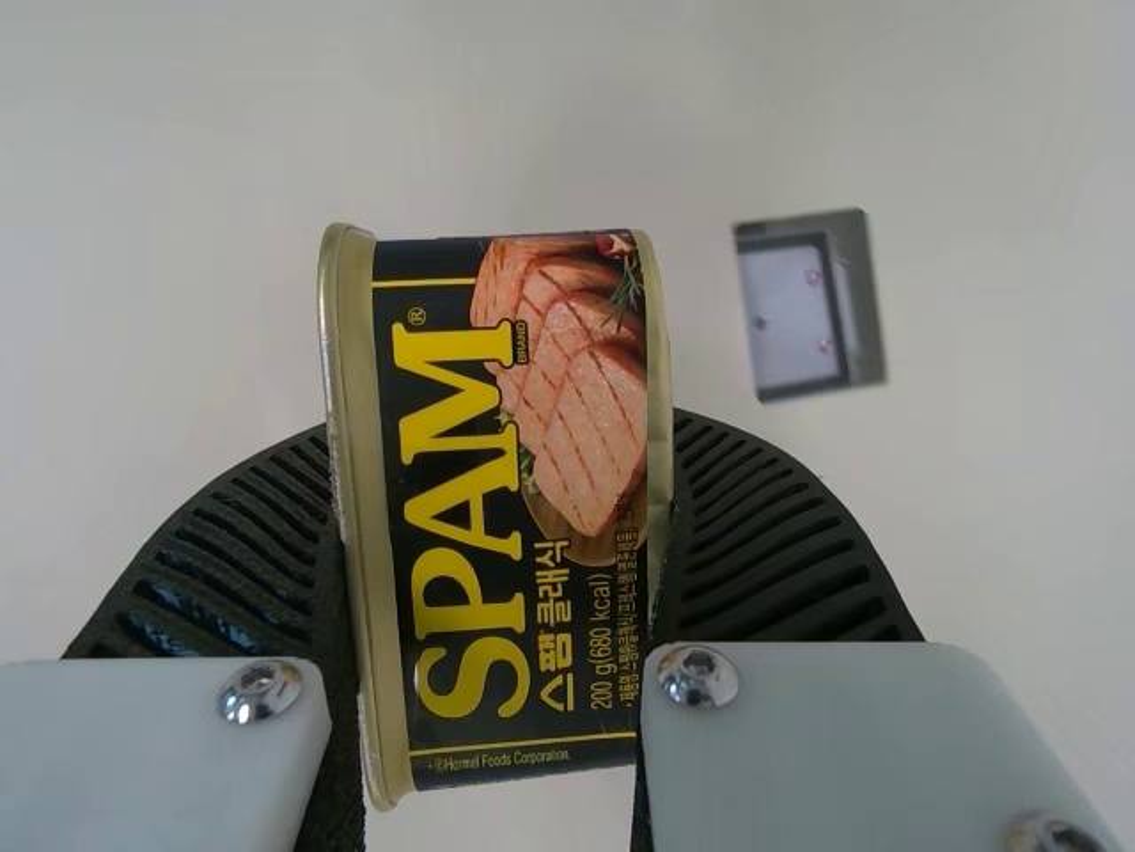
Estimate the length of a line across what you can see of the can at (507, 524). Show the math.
Real span ≈ 7.6 cm
Endpoints: (487, 238), (525, 776)
Apparent span = √((525 - 487)² + (776 - 238)²) = 539 px
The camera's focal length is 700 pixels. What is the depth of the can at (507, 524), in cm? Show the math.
Depth = focal length · real span / apparent span = 700 · 7.6 / 539 = 9.9 cm
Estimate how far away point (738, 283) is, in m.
0.234
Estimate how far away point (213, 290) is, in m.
0.198
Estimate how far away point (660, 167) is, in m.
0.226
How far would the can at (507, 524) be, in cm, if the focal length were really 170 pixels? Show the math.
Depth = focal length · real span / apparent span = 170 · 7.6 / 539 = 2.4 cm
